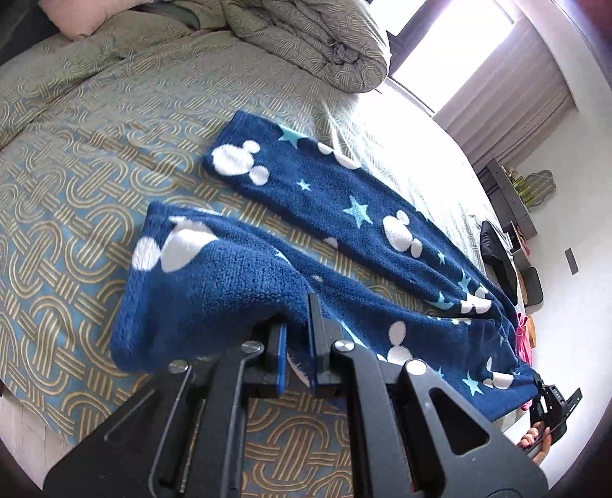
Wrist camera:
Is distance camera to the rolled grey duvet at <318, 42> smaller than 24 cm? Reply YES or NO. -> NO
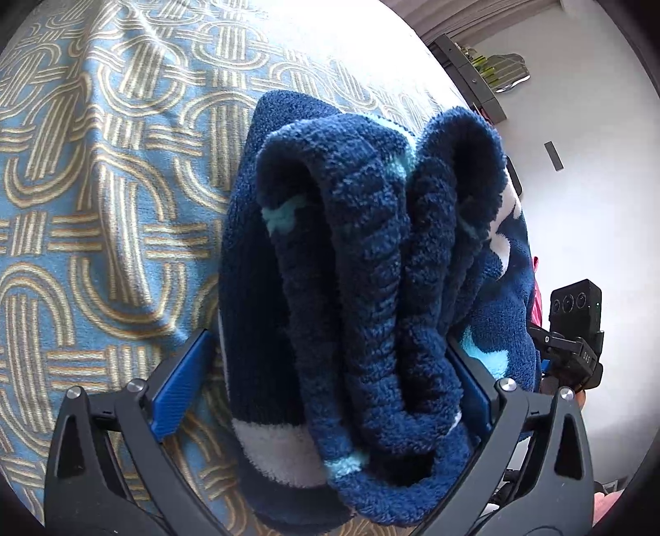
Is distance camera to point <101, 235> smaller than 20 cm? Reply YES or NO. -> YES
